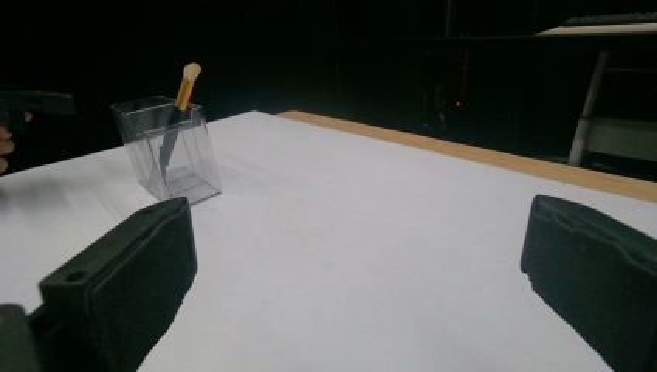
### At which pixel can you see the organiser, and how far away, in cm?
x=166, y=146, 33.6 centimetres

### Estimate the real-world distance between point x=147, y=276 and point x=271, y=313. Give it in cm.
~16.8 centimetres

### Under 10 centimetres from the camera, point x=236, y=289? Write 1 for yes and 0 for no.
0

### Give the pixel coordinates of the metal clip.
No metal clip in view, so I can't say.

